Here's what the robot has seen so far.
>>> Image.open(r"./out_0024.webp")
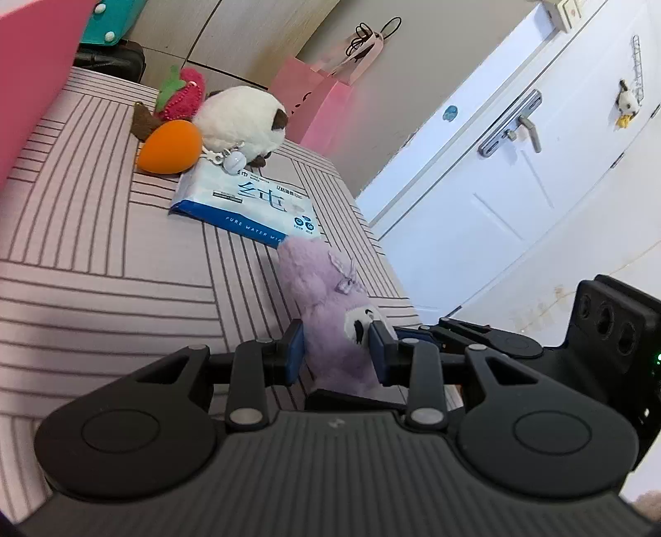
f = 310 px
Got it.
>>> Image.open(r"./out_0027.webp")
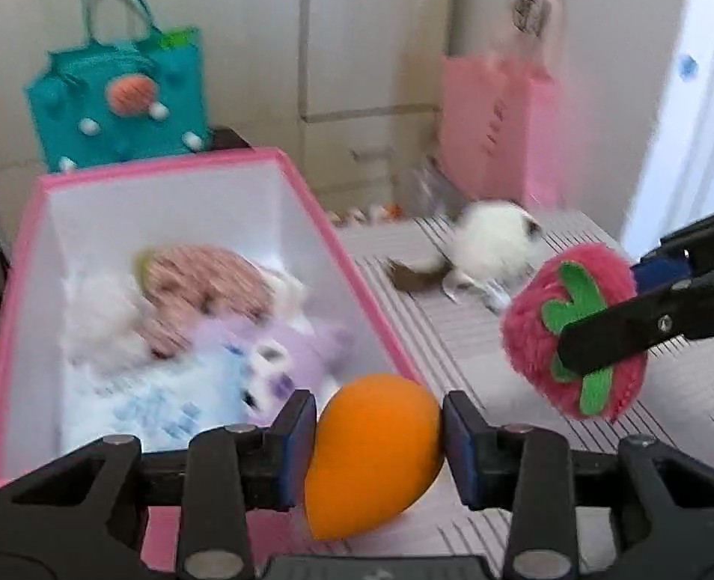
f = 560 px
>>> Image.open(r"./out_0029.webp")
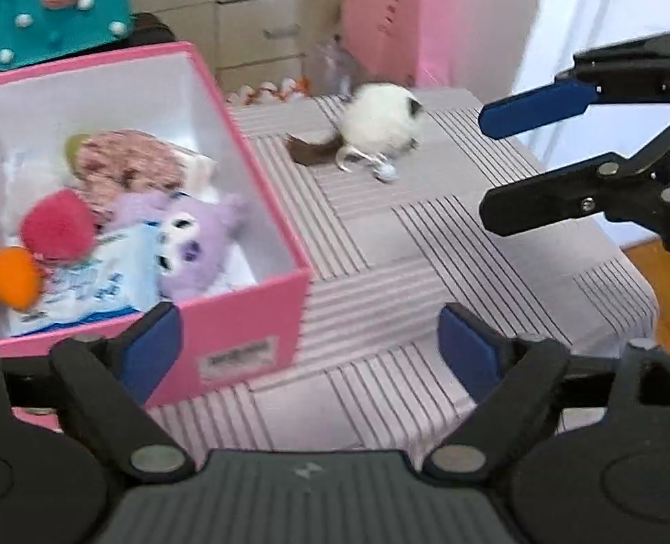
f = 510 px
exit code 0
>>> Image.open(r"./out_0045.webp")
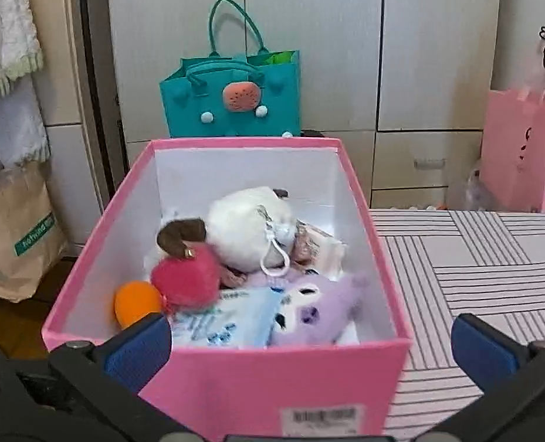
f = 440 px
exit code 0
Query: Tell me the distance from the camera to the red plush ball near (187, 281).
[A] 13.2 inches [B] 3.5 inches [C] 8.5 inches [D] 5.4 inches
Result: [A] 13.2 inches
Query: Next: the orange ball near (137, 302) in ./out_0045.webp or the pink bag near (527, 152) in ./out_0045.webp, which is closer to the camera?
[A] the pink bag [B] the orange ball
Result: [B] the orange ball
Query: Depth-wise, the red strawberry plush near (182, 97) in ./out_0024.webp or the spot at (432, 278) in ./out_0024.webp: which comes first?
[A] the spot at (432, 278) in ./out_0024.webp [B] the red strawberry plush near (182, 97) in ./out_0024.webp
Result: [B] the red strawberry plush near (182, 97) in ./out_0024.webp
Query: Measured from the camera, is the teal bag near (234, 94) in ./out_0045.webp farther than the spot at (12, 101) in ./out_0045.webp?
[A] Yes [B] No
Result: [B] No
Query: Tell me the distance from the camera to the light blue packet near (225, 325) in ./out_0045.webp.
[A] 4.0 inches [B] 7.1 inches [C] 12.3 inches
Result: [C] 12.3 inches
